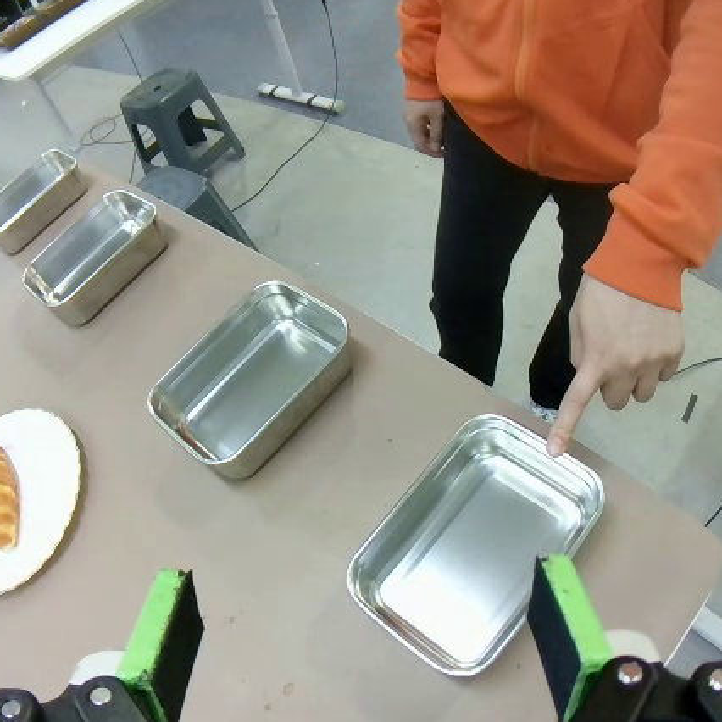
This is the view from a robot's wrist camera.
[request] Is the strip of image to the left of the container at (236, 397) wider than the strip to its right?
A. no
B. yes
[reply] A
[request] Would swinging the camera right bring the white plate at (36, 439) closer to the middle of the image?
A. no
B. yes
[reply] A
[request] Which way should I slide the crop box to centre the white plate at (36, 439), right or left?
A. left
B. right
[reply] A
